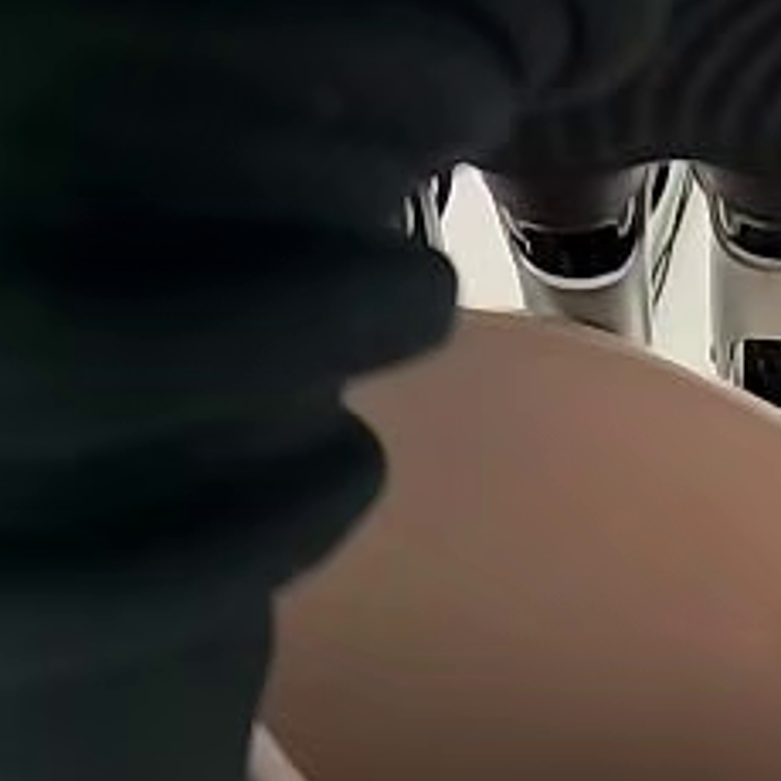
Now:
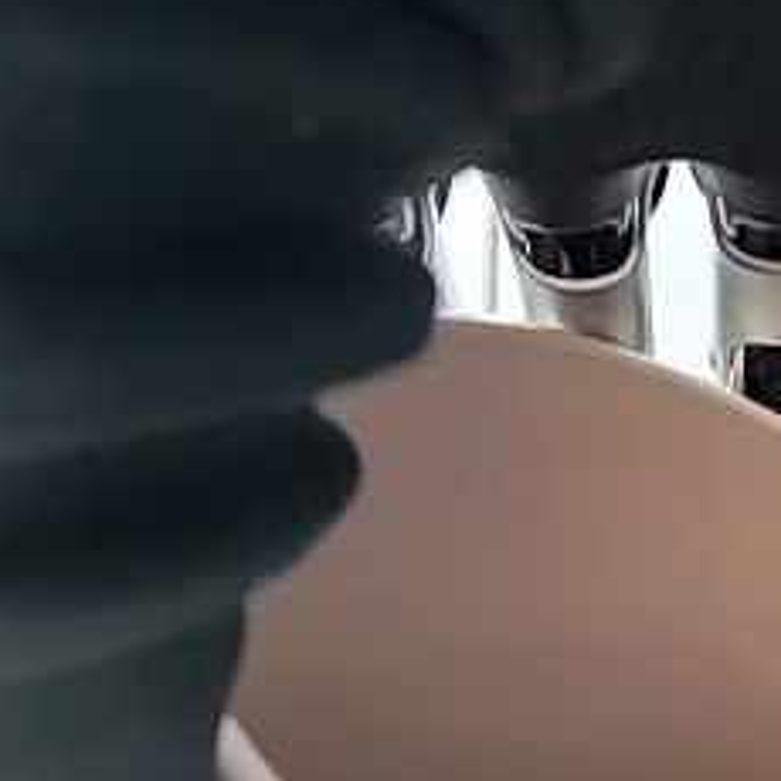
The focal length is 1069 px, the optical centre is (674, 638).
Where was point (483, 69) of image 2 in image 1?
on the gripper
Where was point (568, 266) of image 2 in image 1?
on the gripper
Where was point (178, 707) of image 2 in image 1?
on the gripper
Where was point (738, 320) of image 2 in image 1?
moved
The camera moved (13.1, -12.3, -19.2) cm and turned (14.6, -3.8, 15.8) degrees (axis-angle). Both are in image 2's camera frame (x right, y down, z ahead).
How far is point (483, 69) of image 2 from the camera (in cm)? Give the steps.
Match in image 1: it moves with the camera, so can't triangulate
Depth by eye: about 5.4 cm
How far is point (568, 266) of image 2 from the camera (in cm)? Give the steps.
Match in image 1: it moves with the camera, so can't triangulate
Depth by eye: about 13.2 cm
